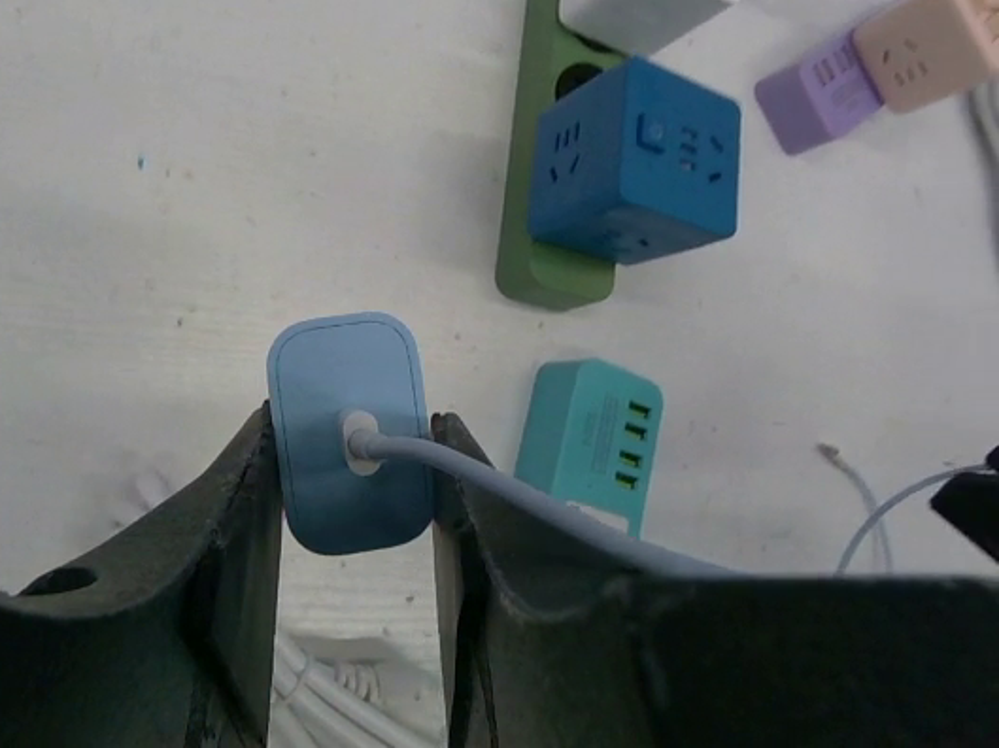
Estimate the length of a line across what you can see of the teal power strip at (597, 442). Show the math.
Actual size: about 5.7 cm
Edges: (526, 426), (653, 456)
Size in the image = sqrt((653 - 526)^2 + (456 - 426)^2) = 130 px
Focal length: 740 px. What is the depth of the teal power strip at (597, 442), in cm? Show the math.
Distance = focal length * actual size / size in the image = 740 * 5.7 / 130 = 32.4 cm
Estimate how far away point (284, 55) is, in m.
0.312
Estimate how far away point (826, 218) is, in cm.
43.5
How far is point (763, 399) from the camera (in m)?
0.394
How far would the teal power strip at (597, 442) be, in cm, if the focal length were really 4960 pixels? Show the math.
Distance = focal length * actual size / size in the image = 4960 * 5.7 / 130 = 217.5 cm
